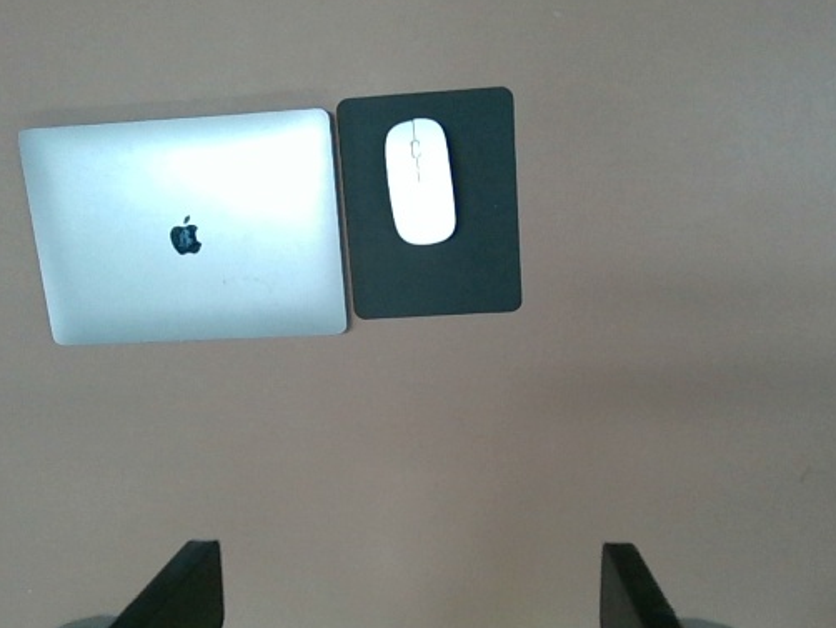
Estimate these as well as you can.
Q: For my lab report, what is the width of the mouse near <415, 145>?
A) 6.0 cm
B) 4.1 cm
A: A
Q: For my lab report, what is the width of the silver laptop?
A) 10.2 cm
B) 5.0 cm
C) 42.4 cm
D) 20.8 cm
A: D
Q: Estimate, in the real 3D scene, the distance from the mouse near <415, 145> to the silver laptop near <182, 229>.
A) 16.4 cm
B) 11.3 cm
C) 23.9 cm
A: C
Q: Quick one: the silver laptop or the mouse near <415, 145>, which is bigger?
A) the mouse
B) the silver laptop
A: B
